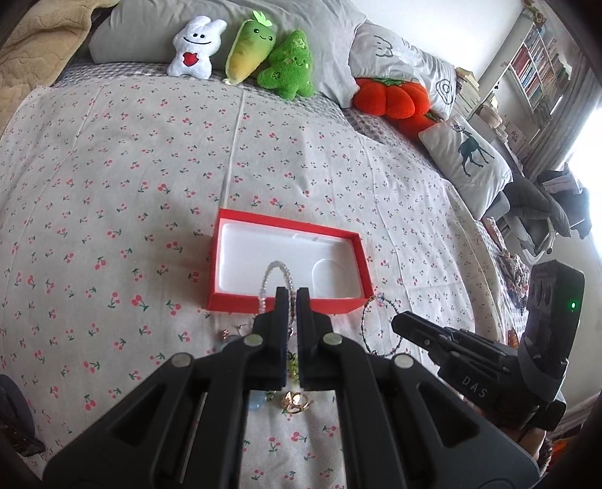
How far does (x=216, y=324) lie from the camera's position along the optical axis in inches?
8.42

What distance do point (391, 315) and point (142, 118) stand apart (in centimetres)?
50.0

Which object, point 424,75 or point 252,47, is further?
point 424,75

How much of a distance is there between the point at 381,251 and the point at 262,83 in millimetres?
488

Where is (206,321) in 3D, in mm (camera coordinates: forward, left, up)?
(210, 85, -85)

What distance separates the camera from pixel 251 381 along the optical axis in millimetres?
64

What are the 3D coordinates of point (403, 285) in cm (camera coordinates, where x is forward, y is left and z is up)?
(34.8, -18.8, -8.1)

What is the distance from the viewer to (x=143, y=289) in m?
0.193

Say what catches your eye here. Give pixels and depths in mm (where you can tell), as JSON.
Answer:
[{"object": "clear beaded bracelet", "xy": [277, 269]}, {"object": "open red box", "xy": [248, 260], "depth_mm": 232}, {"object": "dark multicolour beaded bracelet", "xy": [376, 327]}]

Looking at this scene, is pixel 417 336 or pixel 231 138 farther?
pixel 231 138

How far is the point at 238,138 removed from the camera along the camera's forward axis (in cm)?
35.7

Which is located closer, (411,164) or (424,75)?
(411,164)

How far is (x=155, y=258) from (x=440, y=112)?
1234 millimetres

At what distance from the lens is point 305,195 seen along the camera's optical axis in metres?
0.360

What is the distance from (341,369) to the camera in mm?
64

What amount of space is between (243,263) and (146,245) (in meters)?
0.112

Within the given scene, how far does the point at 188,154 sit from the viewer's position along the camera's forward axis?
313 mm

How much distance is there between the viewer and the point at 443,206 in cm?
54.0
